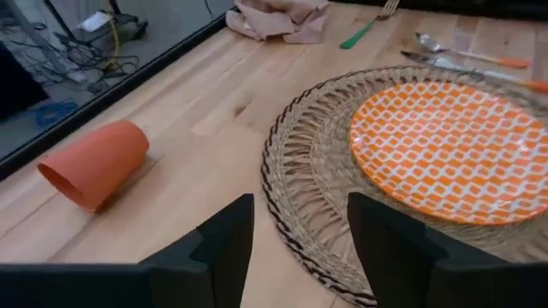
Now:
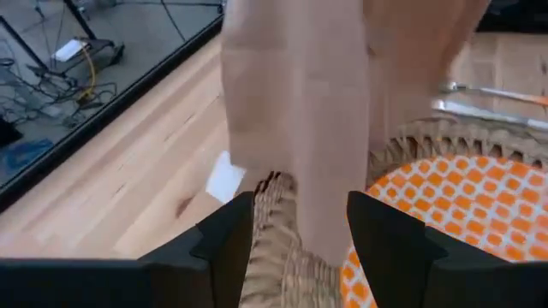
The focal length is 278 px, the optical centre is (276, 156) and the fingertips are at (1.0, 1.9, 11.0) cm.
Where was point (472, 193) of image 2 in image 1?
[438, 105]
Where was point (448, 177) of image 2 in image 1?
[423, 95]
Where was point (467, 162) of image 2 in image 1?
[437, 86]
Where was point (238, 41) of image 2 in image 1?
out of view
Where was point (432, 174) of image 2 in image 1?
[413, 93]
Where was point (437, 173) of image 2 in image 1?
[417, 92]
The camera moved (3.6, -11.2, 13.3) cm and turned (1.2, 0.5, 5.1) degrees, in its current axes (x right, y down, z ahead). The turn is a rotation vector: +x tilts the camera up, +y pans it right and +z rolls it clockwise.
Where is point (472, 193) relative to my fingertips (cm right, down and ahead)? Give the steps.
In image 1: (438, 105)
Lens distortion: small
With the camera's turn undone = (438, 105) rotated by (-1.2, -0.5, -5.1) degrees = (429, 97)
Shift in y = 97 - 193 = -96 px
Pixels from centre = 97 - 156 = -59 px
Depth = (focal length × move down - pixels from centre × move ahead) / shift = (278 × (-11.2) - (-59) × 13.3) / (-96) = (-3113.6 - (-784.7)) / (-96) = -2328.9 / (-96) = 24.3 cm
Right of the camera ≈ 17.4 cm
Down from the camera ≈ 3.3 cm
Offset = (right, down, depth) - fingertips = (17.4, 3.3, 24.3) - (1.0, 1.9, 11.0) = (16.4, 1.4, 13.3) cm
Is that point where the fingertips would close? no
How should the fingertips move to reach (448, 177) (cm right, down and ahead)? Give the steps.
In image 1: (423, 95)
Lens distortion: small
With the camera's turn undone = (423, 95) rotated by (-1.2, -0.5, -5.1) degrees = (414, 89)
Shift in y = 89 - 177 = -88 px
Pixels from centre = 89 - 156 = -67 px
Depth = (focal length × move down - pixels from centre × move ahead) / shift = (278 × (-11.2) - (-67) × 13.3) / (-88) = (-3113.6 - (-891.1)) / (-88) = -2222.5 / (-88) = 25.3 cm
Right of the camera ≈ 15.9 cm
Down from the camera ≈ 1.9 cm
Offset = (right, down, depth) - fingertips = (15.9, 1.9, 25.3) - (1.0, 1.9, 11.0) = (14.9, 0.0, 14.3) cm
Is that point where the fingertips would close? no
